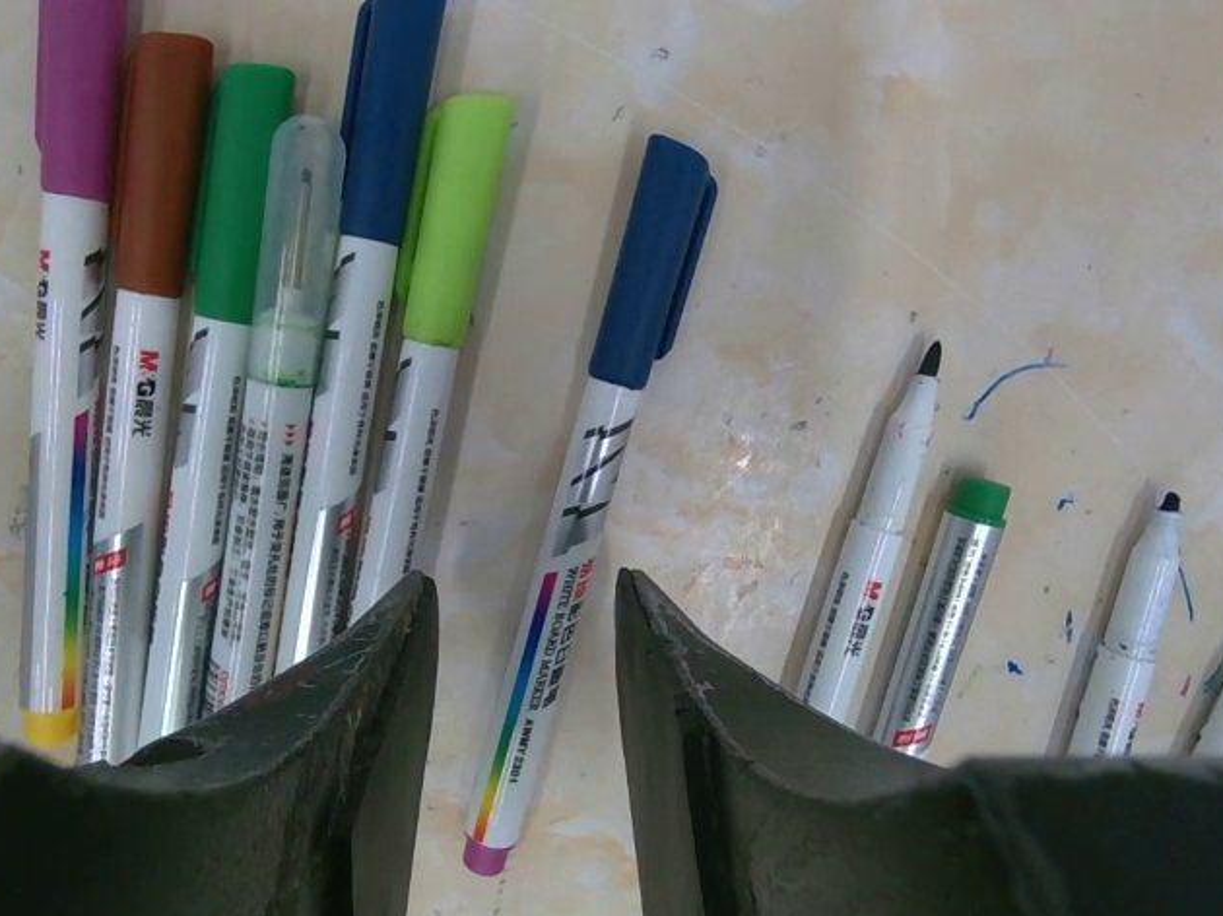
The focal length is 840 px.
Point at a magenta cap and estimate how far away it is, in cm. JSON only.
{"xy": [78, 39], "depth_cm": 13.2}
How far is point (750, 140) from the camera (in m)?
0.149
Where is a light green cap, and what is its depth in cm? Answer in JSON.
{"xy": [466, 127], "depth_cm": 13.7}
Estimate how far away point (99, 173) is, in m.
0.138
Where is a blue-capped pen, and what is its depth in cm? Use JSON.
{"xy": [334, 499], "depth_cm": 14.8}
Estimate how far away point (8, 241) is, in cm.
14.6
